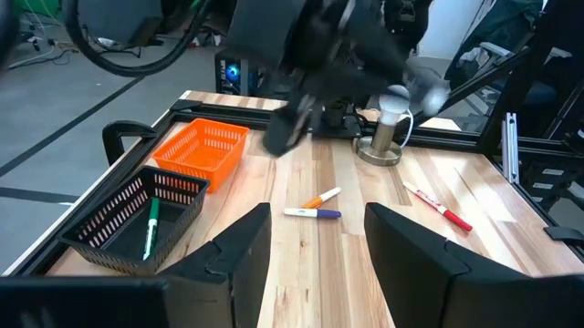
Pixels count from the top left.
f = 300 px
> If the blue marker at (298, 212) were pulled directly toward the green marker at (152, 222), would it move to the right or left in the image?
left
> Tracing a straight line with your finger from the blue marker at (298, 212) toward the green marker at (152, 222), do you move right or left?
left
